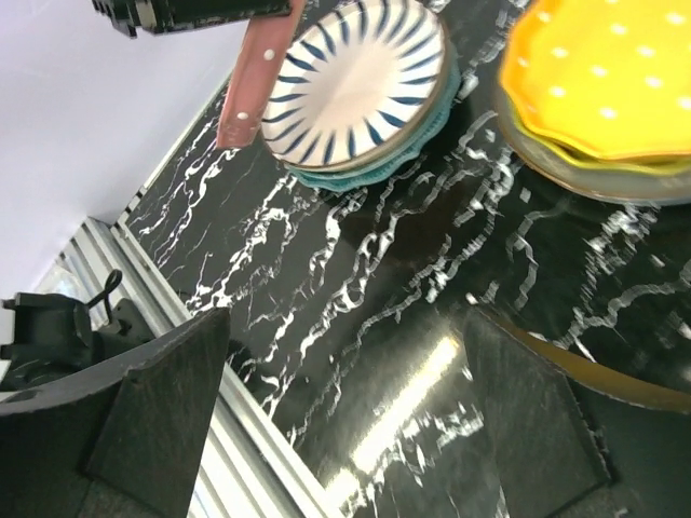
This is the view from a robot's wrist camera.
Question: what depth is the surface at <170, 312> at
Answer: about 49.9 cm

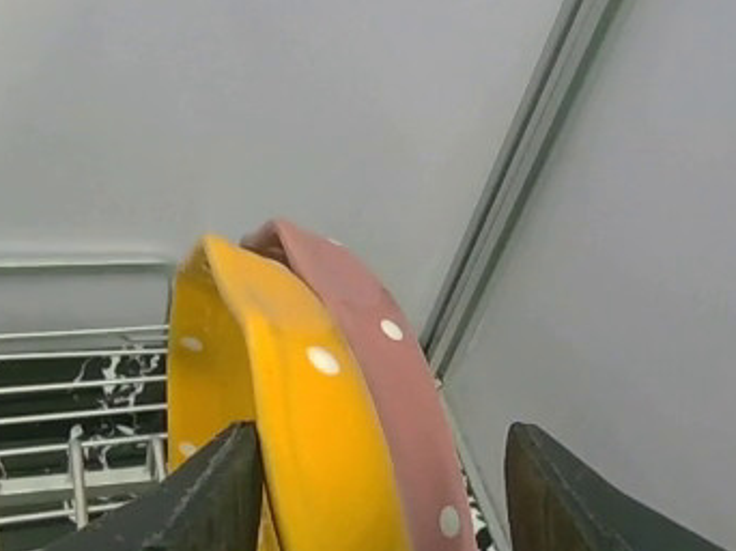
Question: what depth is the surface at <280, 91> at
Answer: about 52.4 cm

